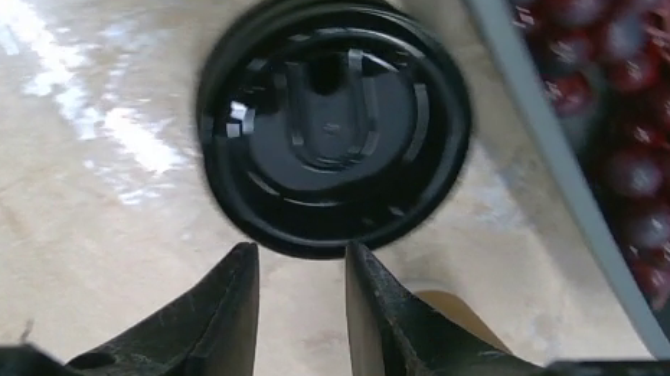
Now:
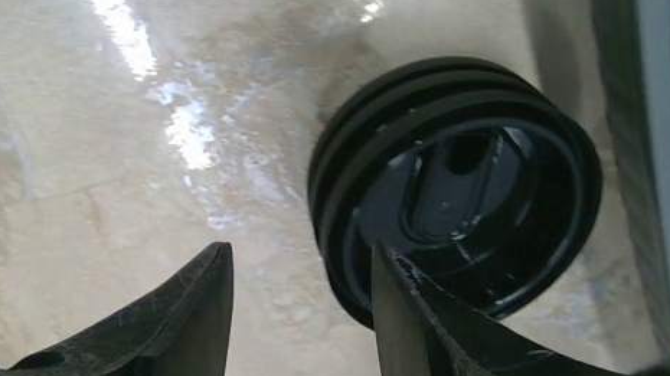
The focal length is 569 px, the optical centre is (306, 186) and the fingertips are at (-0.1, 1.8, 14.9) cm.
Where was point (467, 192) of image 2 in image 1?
[345, 110]
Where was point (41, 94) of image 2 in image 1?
out of view
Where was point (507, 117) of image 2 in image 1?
[347, 27]
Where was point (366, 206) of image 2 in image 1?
[256, 146]
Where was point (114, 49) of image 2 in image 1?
out of view
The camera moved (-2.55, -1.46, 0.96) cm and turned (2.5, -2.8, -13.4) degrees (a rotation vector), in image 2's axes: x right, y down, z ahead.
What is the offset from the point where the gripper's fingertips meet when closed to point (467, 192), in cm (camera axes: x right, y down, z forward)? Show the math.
Same point in image 1: (345, 110)
Lens distortion: small
Corrected for the turn = (345, 110) rotated by (-2.5, 2.8, 13.4) degrees = (386, 149)
Shift in x = 386 − 467 = -81 px
Pixels from centre = 386 − 306 = 80 px
Depth = (focal length × move right − pixels from centre × move ahead) / shift = (569 × (-2.55) − 80 × 0.96) / (-81) = (-1450.95 − 76.8) / (-81) = -1527.75 / (-81) = 18.9 cm
Right of the camera = (x − centre x) × depth / focal length = (467 − 306) × 18.9 / 569 = 5.3 cm
Down from the camera = (y − centre y) × depth / focal length = (192 − 186) × 18.9 / 569 = 0.2 cm
Offset = (right, down, depth) − fingertips = (5.3, 0.2, 18.9) − (-0.1, 1.8, 14.9) = (5.4, -1.6, 4.0) cm
Between the fingers? no
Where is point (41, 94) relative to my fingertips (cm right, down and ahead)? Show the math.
Same point in image 1: out of view, so can't triangulate
Depth ≈ 19.4 cm
Right of the camera = (x − centre x) × depth / focal length = (41 − 306) × 19.4 / 569 = -9.0 cm
Down from the camera = (y − centre y) × depth / focal length = (94 − 186) × 19.4 / 569 = -3.1 cm
Offset = (right, down, depth) − fingertips = (-9.0, -3.1, 19.4) − (-0.1, 1.8, 14.9) = (-8.9, -4.9, 4.5) cm
Between the fingers? no
